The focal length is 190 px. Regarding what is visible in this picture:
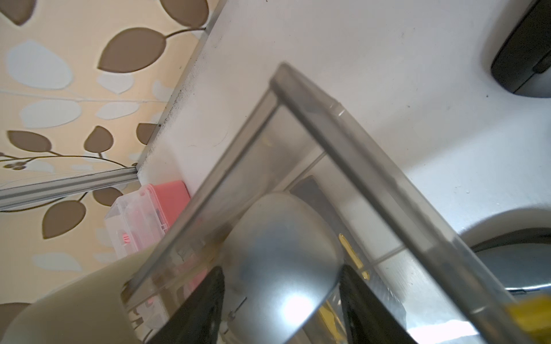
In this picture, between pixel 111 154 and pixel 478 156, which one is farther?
pixel 111 154

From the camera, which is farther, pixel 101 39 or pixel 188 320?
pixel 101 39

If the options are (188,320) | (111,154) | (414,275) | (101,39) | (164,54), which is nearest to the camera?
(188,320)

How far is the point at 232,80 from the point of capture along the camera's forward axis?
0.32 m

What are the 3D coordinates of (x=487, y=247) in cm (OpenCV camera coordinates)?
(19.0, 6.7, 17.5)

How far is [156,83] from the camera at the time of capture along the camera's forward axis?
0.38 meters

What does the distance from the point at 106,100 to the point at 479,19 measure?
20.88 inches

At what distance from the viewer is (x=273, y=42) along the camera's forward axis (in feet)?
0.88

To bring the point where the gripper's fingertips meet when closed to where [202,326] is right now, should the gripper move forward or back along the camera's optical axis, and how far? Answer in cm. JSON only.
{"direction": "back", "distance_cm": 2.4}

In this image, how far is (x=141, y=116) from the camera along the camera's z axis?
431 mm

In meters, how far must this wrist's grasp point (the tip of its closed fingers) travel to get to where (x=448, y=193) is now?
0.20

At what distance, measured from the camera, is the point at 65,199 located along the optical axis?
515mm

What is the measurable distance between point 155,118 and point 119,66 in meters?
0.14

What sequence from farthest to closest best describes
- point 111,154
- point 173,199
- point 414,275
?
point 111,154
point 173,199
point 414,275

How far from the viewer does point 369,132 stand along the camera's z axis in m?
0.22

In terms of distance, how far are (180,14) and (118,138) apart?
0.31 m

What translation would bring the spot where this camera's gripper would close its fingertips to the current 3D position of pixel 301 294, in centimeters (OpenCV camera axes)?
(1.1, 0.8, 0.1)

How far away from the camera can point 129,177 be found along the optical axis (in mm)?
593

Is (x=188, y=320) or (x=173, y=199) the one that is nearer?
(x=188, y=320)

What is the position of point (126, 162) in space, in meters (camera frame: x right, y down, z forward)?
(-0.432, -0.019, 0.546)

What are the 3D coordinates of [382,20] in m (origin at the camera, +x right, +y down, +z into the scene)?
(0.107, -0.144, 0.199)

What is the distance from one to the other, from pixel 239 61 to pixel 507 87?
305 millimetres

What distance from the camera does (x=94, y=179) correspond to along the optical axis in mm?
538

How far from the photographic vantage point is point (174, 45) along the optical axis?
33.9 centimetres

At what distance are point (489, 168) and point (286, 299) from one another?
0.21m

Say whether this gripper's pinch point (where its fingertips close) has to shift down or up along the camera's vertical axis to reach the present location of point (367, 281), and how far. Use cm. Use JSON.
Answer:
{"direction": "down", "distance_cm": 8.8}

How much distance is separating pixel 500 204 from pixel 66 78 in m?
0.57
